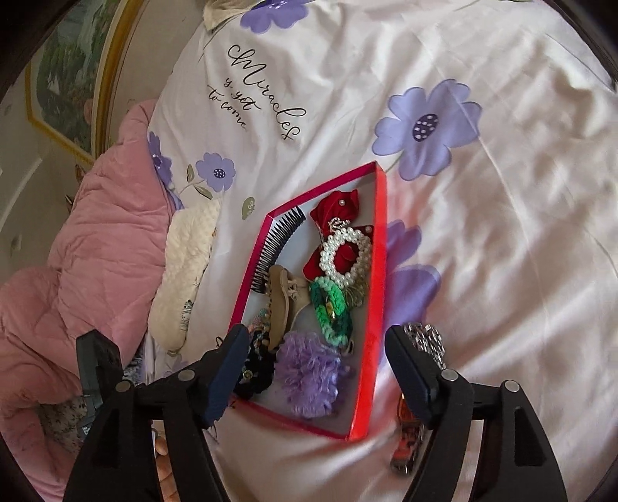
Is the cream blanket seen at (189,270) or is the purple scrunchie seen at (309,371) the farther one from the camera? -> the cream blanket
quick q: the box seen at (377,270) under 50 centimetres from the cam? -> yes
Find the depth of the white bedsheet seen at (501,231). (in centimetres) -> about 14 centimetres
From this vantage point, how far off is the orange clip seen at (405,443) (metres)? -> about 0.12 metres
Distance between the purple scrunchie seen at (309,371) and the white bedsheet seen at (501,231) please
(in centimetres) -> about 19 centimetres
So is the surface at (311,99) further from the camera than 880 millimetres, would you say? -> no
